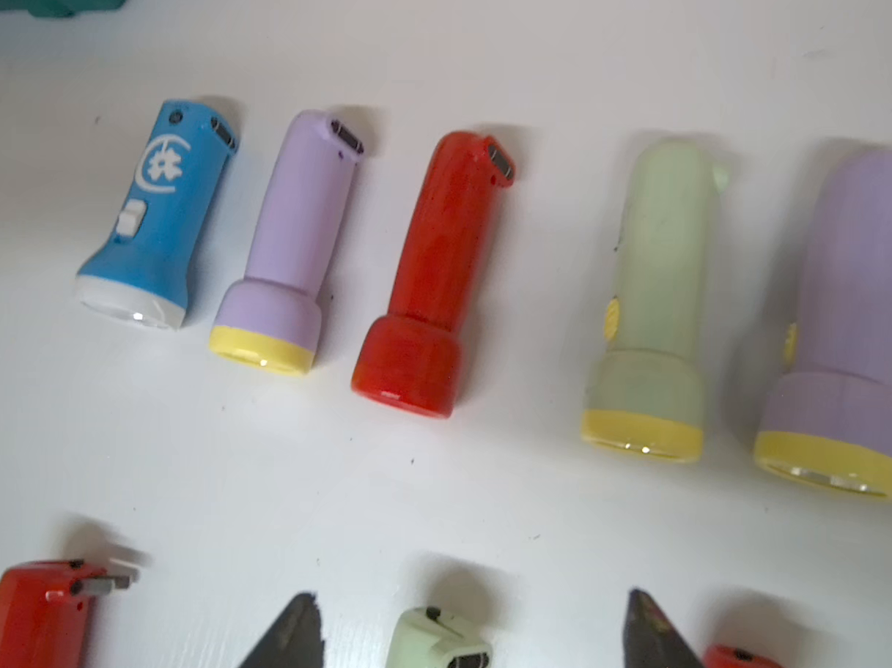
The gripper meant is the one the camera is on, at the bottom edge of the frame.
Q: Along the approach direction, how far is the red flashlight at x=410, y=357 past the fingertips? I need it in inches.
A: 4.7
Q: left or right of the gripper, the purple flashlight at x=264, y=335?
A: left
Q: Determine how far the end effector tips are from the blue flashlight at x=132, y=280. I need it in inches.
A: 9.3
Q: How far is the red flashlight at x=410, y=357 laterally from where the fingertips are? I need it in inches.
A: left 1.1
